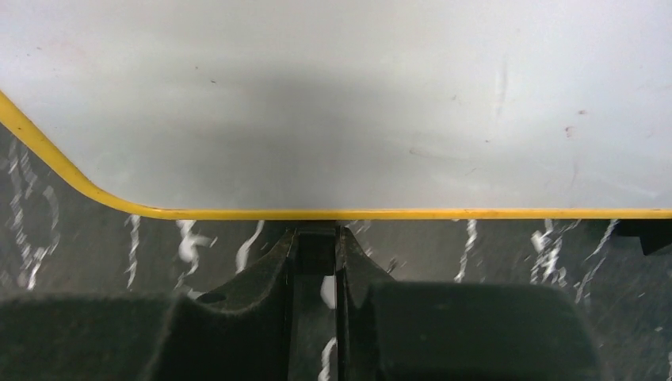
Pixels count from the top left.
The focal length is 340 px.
Can you see whether the spot at x=86, y=34 or the spot at x=105, y=275 is farther from the camera? Answer in a sentence.
Of the spot at x=86, y=34 and the spot at x=105, y=275, the one farther from the camera is the spot at x=105, y=275.

Looking at this photo, what's the depth of the spot at x=603, y=213? Tell me briefly.
The spot at x=603, y=213 sits 13.3 cm from the camera.

What depth would a depth sensor at the camera report for the whiteboard @ x=333, y=103? Answer in a sentence.
The distance from the camera to the whiteboard @ x=333, y=103 comes out to 7.9 cm.

Depth order question: does the spot at x=604, y=154 come after the spot at x=140, y=297 going away from the camera? Answer yes or no.
Yes.

